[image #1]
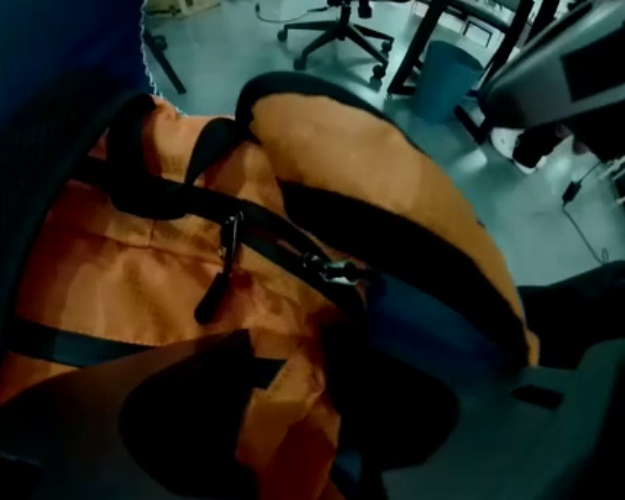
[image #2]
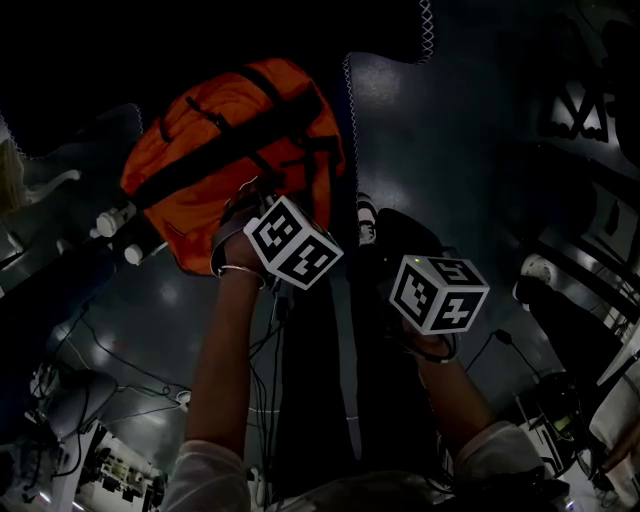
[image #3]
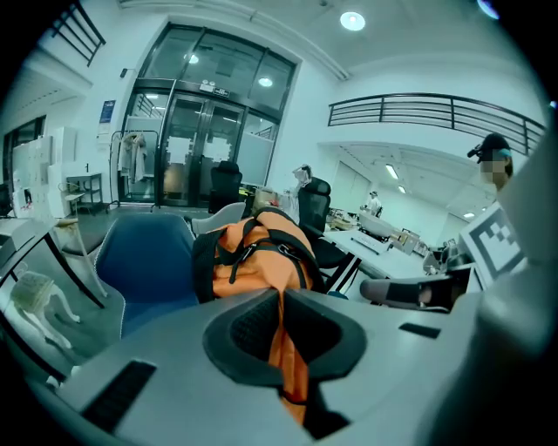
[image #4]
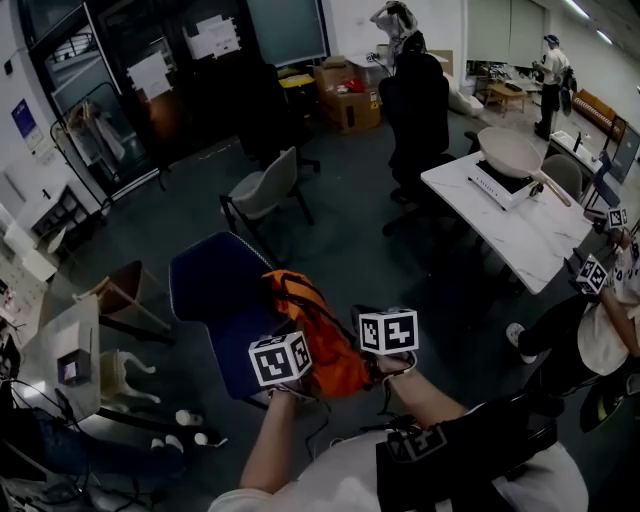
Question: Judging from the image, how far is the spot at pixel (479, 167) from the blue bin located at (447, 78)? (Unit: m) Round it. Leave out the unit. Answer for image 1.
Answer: 0.39

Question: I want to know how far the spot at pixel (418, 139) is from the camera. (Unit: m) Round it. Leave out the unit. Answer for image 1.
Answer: 0.80

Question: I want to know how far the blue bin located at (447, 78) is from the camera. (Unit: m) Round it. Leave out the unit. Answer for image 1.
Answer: 0.62

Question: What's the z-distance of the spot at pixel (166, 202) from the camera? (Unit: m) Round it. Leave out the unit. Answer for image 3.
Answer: 2.24

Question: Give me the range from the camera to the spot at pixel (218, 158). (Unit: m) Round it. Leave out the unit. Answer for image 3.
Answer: 2.47

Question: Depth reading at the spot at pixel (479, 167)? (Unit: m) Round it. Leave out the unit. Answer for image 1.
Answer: 0.80

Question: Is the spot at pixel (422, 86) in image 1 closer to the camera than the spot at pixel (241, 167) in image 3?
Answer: Yes

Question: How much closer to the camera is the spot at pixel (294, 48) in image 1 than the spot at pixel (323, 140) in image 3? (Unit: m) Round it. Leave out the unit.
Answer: 2.12

